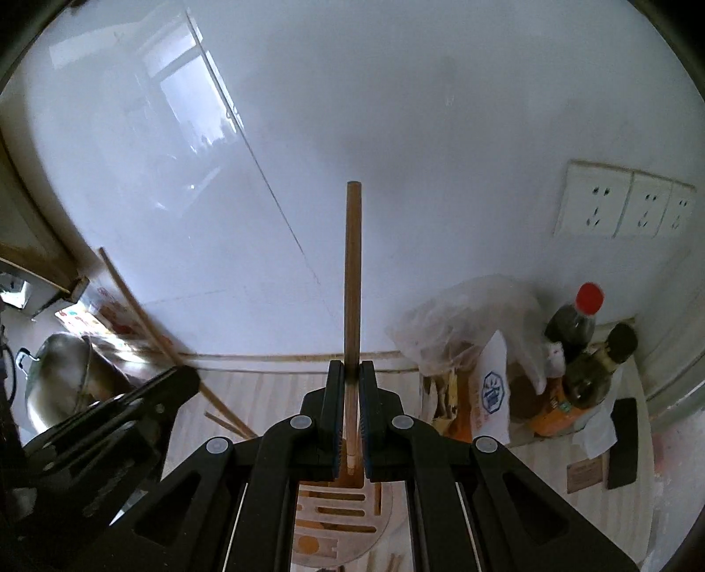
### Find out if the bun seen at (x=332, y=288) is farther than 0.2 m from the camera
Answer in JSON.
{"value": null}

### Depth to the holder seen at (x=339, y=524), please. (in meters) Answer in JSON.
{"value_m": 0.158}

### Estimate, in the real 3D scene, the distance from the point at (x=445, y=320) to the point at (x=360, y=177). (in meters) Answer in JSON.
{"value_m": 0.187}

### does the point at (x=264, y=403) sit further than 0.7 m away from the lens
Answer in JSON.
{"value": false}

